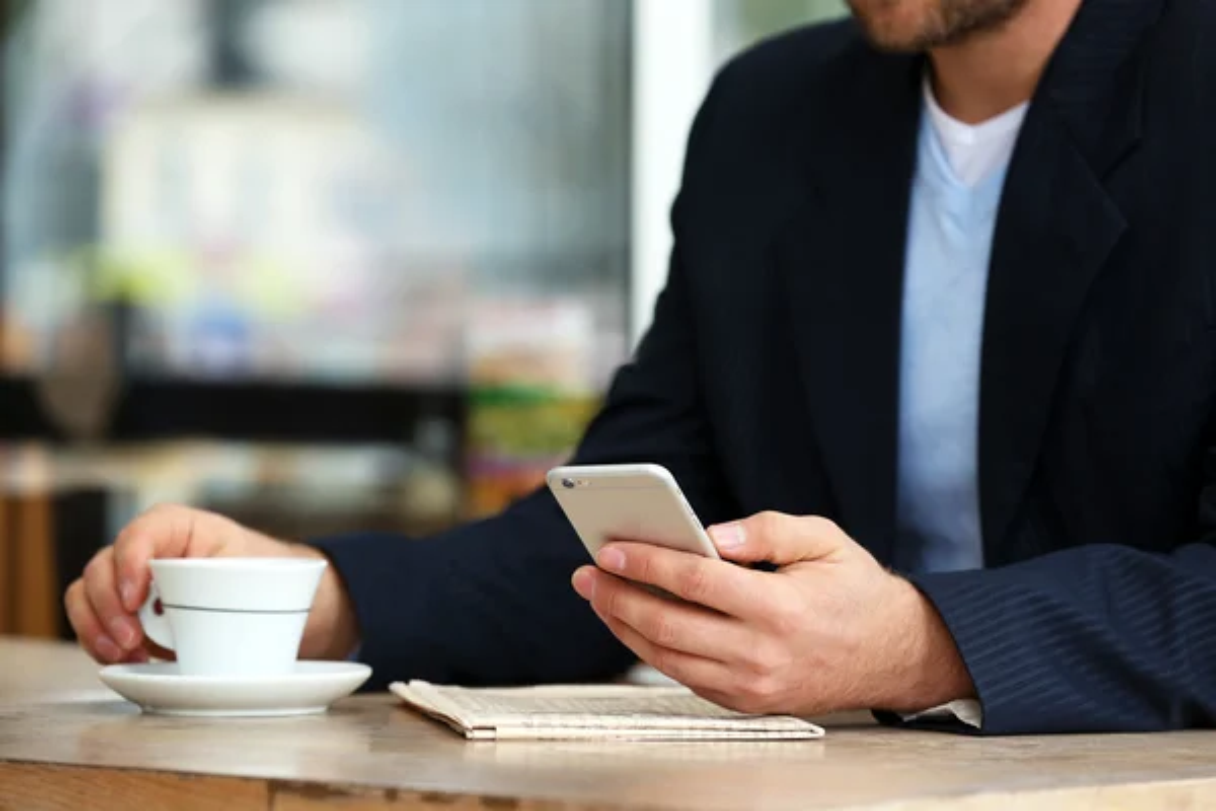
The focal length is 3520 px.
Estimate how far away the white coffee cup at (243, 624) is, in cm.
185.6
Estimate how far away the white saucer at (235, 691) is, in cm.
182.2
